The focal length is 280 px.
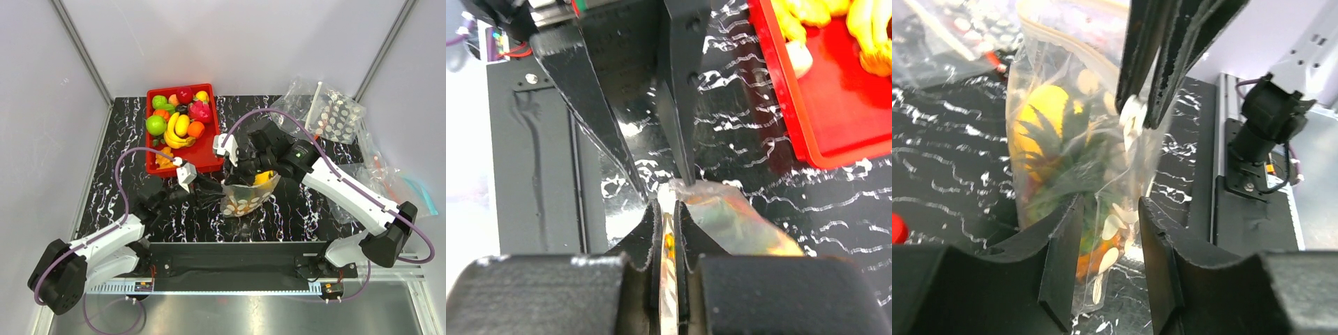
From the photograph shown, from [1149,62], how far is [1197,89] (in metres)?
0.58

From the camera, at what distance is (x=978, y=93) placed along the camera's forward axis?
499 mm

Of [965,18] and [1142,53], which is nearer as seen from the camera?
[1142,53]

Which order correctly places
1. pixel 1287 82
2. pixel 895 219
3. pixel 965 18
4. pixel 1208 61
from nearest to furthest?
pixel 895 219 < pixel 1287 82 < pixel 965 18 < pixel 1208 61

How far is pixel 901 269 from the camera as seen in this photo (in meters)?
0.03

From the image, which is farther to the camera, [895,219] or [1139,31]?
[895,219]

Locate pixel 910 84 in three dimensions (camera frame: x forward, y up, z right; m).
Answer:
(0.477, 0.145, -0.357)

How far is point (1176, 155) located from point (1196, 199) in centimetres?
9.0

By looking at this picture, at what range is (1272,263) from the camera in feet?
0.11

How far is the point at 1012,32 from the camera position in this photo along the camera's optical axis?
2.181ft

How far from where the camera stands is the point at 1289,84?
37.5 cm

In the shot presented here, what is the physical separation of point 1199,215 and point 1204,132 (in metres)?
0.20

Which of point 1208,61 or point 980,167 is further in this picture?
point 1208,61

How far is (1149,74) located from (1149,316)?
0.887ft

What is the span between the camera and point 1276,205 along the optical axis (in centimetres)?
43.4

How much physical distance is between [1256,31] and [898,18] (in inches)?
29.77

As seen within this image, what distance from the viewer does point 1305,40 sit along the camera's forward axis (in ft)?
1.15

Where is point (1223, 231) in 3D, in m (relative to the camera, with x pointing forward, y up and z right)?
(0.386, -0.091, 0.152)

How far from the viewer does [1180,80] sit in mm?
122

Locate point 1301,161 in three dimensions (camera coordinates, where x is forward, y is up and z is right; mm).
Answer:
(529, 12, 360)

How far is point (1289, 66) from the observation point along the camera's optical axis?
0.37m

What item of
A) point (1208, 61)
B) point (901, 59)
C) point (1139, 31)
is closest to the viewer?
point (1139, 31)
